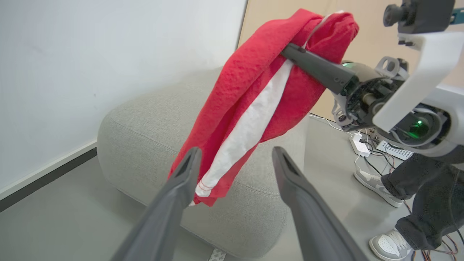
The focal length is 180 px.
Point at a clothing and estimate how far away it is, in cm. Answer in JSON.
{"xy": [265, 95], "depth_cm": 19.0}
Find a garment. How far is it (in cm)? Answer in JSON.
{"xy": [419, 227], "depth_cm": 57.6}
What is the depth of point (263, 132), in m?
0.213
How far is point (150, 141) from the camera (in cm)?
41.4
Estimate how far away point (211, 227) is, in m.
0.422
